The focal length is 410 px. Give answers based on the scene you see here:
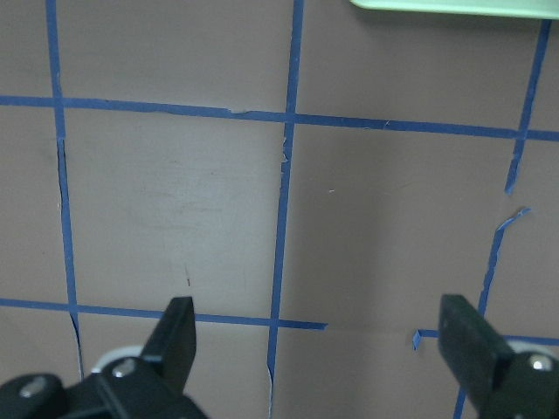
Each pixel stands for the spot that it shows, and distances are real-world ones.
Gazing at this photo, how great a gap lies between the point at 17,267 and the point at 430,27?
20.22 inches

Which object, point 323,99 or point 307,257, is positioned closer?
point 323,99

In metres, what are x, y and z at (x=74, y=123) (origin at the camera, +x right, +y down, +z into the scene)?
(-0.219, -0.087, 0.422)

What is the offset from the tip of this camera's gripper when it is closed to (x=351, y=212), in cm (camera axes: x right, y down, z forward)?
(5.9, -3.4, 28.5)

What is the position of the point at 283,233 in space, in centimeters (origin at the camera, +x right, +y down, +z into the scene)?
(-0.4, 2.8, 45.1)

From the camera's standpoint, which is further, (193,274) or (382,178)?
(193,274)

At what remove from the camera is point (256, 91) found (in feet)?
1.349

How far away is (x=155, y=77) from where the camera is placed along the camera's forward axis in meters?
0.409

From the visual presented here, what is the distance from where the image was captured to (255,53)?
15.81 inches

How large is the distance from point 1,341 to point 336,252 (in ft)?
1.377

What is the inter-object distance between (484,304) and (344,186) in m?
0.217

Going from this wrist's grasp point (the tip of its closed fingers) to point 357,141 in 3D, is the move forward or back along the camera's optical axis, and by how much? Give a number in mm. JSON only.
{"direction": "forward", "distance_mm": 264}

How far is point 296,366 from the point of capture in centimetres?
49.7

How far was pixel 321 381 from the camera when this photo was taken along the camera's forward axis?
0.502m

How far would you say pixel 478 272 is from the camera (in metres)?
0.461

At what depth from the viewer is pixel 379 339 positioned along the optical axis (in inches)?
19.10

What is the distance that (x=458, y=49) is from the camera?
39.8 centimetres

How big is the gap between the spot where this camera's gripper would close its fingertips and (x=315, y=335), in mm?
346

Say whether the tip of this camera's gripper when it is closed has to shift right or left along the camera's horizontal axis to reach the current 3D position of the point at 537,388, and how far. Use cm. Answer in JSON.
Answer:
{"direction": "right", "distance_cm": 4.3}

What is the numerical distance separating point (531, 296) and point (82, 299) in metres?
0.519

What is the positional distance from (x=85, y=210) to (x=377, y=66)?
0.344 meters

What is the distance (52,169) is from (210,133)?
17.5 cm

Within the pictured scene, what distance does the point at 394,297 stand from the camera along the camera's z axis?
0.470 m

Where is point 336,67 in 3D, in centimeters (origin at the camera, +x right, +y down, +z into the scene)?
(4.9, -13.9, 40.4)
